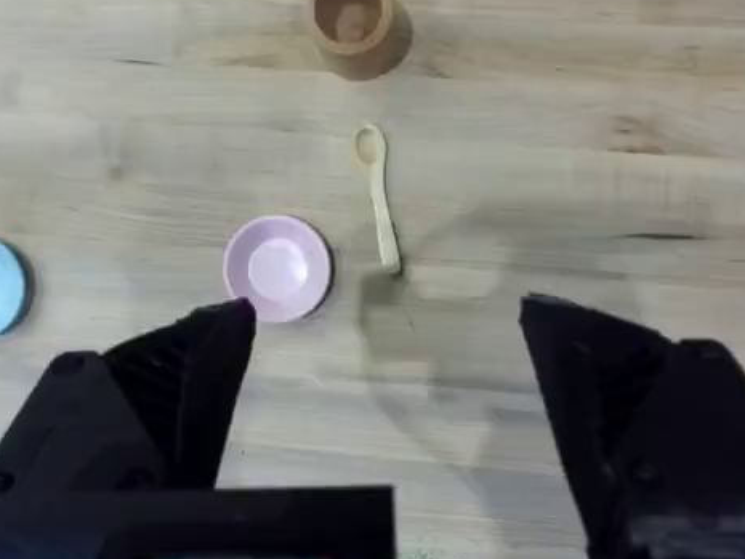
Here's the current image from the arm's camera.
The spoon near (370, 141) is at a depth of 43.1cm.
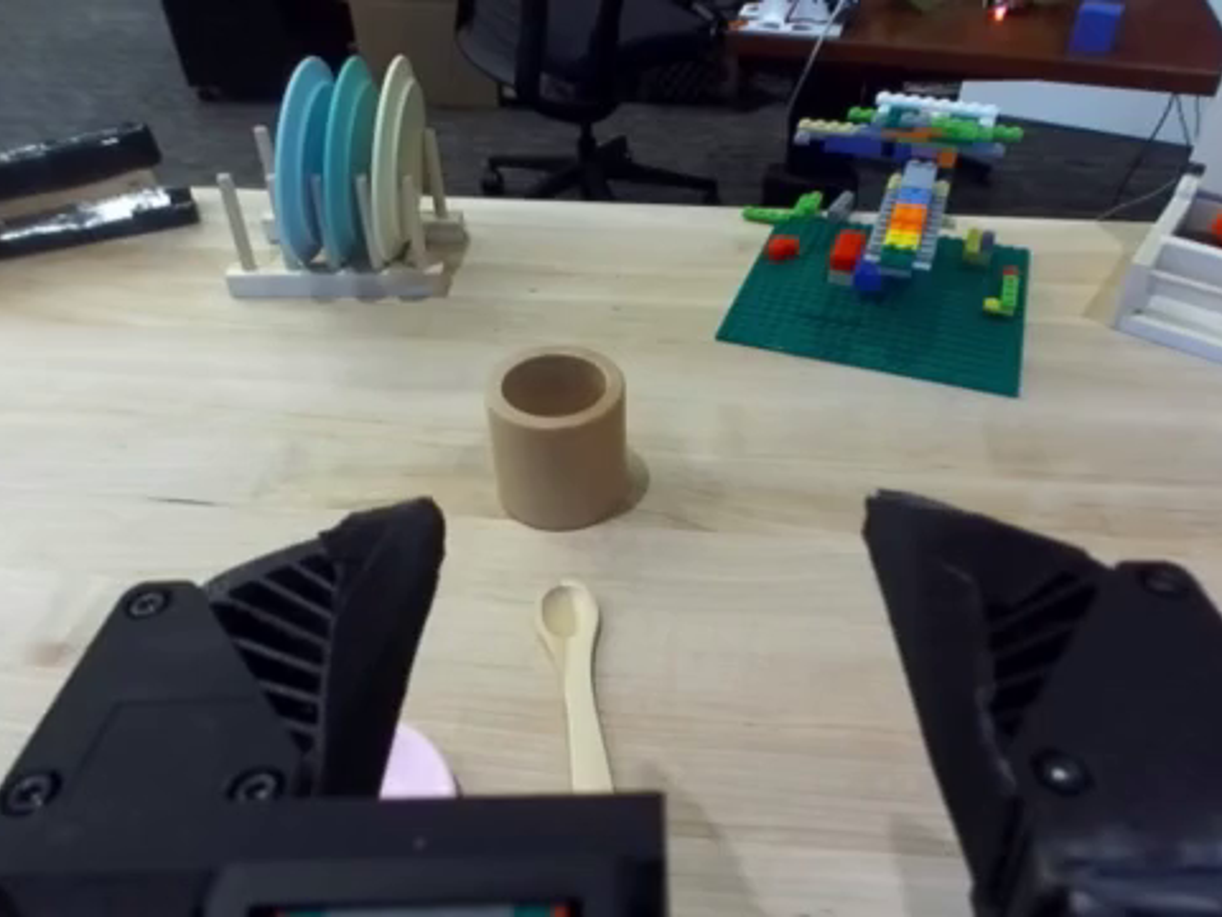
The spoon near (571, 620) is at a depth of 36.4cm.
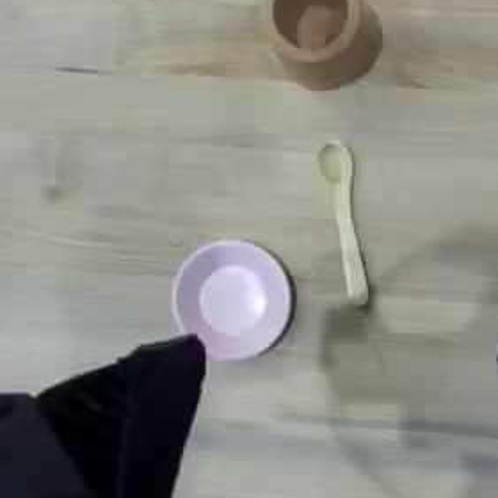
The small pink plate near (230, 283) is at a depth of 43.4cm.
